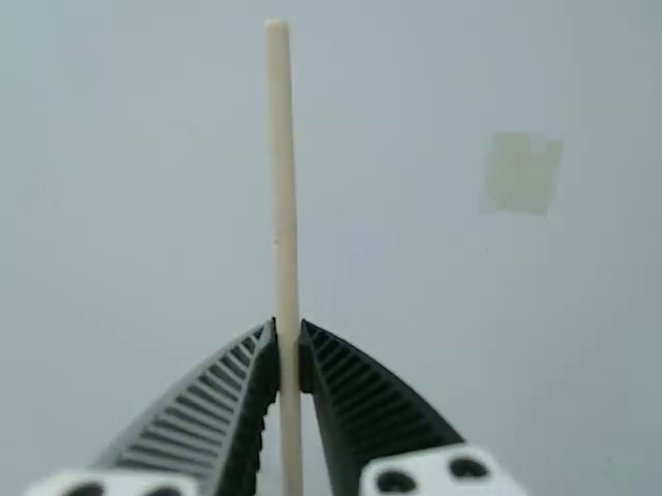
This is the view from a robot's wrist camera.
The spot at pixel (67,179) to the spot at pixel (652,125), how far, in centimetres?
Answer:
40.2 cm
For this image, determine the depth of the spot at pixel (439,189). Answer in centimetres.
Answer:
33.1 cm
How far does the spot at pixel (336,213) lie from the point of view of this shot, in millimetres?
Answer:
330 mm
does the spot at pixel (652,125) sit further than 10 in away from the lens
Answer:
yep
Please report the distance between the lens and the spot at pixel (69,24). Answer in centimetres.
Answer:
30.6 cm
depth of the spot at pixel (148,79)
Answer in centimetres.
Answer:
31.0 cm
